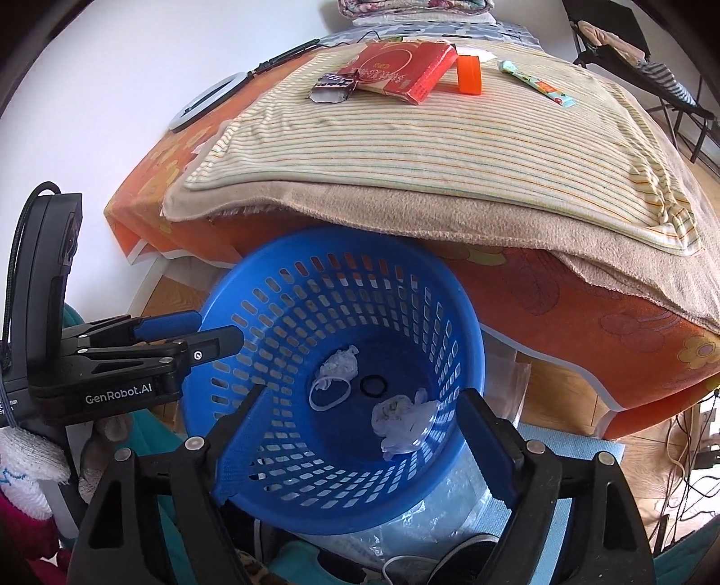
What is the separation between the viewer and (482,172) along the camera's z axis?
5.86 inches

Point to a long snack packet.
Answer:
[537, 83]

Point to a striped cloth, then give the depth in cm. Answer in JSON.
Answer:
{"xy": [428, 149], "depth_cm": 16.7}

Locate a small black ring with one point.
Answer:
(373, 385)

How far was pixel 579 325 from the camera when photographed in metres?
0.173

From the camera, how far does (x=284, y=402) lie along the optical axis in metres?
0.349

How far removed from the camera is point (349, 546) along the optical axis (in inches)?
11.78

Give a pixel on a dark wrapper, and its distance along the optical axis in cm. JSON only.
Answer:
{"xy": [335, 88], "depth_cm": 22.4}

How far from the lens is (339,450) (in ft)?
1.197

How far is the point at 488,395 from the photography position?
0.365 meters

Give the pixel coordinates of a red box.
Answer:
(400, 69)

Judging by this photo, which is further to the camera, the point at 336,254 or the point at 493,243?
the point at 336,254

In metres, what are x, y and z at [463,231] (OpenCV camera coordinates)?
(0.057, -0.045, 0.145)

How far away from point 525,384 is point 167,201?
1.808 ft

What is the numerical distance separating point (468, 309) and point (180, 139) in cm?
62.9

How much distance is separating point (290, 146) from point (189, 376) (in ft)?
0.738

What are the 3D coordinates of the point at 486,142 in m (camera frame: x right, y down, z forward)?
(0.091, -0.125, 0.161)

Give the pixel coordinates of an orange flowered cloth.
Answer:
(607, 315)

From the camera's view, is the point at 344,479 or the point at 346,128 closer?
the point at 346,128

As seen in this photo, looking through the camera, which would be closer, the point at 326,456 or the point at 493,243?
the point at 493,243

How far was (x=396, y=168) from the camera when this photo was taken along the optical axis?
166mm

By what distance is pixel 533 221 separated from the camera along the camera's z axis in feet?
0.419

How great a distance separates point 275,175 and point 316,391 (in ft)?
1.072
